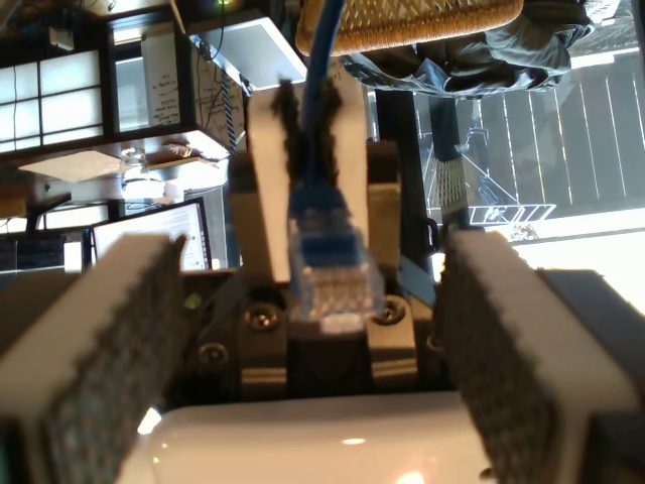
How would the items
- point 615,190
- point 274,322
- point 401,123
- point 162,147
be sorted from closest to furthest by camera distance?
point 274,322, point 162,147, point 401,123, point 615,190

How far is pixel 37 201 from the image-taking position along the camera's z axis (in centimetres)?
225.0

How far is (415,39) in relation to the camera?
1.272 m

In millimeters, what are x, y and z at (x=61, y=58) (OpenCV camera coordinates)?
(-1076, -780, 2584)

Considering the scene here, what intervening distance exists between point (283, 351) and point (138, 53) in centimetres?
283.2

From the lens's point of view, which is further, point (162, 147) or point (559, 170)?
point (559, 170)

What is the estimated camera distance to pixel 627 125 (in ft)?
11.598

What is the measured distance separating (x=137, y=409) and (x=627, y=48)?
13.607 feet

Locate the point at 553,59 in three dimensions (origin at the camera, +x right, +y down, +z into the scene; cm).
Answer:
(71.0, -56.5, 188.1)

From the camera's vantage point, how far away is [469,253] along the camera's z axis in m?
0.093

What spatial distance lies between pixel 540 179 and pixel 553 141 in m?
0.237

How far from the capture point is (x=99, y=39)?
8.482 ft

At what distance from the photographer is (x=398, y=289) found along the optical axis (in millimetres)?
130

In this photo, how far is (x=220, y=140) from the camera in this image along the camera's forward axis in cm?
187.1

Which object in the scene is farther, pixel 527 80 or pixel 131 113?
pixel 131 113

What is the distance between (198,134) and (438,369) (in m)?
1.690

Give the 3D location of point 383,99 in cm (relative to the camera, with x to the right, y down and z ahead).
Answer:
(29.1, -67.3, 282.1)

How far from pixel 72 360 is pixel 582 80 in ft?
13.069

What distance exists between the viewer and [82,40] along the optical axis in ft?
8.496

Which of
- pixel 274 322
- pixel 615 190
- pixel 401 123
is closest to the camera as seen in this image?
pixel 274 322

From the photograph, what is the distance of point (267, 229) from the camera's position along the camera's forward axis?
12.3 centimetres

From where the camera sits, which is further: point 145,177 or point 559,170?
point 559,170

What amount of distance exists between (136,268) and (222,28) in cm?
167.0
